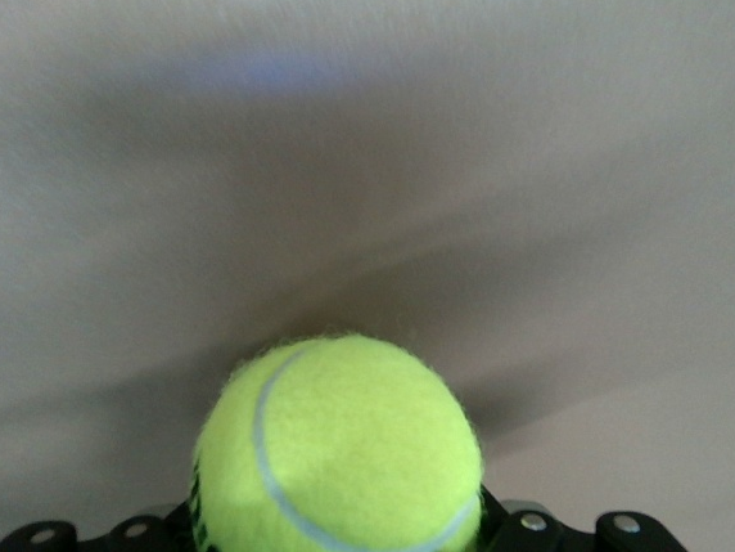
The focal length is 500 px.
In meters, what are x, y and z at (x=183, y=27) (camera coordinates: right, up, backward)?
(-0.042, 0.057, -0.115)

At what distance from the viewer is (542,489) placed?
186 mm

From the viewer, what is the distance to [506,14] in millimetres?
119

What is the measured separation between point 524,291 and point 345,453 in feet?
0.252

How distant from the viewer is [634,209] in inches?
5.59

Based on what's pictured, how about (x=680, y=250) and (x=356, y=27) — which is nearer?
(x=356, y=27)

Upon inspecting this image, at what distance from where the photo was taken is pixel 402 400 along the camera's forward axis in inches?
4.50

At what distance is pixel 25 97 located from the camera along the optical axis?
11.8 cm

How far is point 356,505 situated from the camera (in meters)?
0.101

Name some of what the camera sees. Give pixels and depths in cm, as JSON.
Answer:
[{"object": "ball", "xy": [337, 465], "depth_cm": 10.4}]

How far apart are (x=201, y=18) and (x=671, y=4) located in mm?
113

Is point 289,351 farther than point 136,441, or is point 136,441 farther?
point 136,441

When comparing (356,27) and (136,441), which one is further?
(136,441)

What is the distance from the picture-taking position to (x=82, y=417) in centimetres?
15.6

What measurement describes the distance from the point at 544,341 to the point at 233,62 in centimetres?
12.1

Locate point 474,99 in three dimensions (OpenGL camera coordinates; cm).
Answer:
(2.7, 4.5, -12.6)

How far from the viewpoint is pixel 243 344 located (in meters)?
0.150

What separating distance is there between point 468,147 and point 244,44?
0.060m
